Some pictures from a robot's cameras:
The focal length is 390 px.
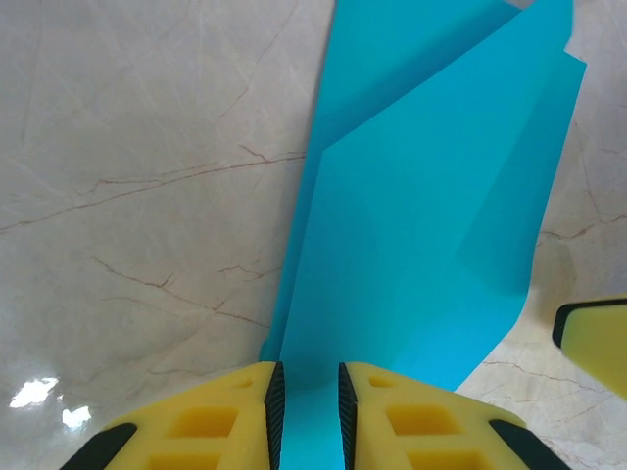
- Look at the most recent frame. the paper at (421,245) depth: 4.5 in
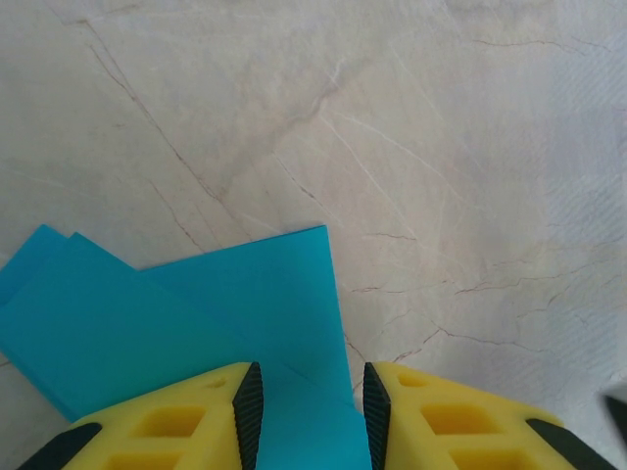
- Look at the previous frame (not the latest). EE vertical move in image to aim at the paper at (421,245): Up
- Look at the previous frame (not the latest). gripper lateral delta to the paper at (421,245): Right: 1.3 in
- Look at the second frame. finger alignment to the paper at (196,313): Left: 1.0 in, up: 0.7 in
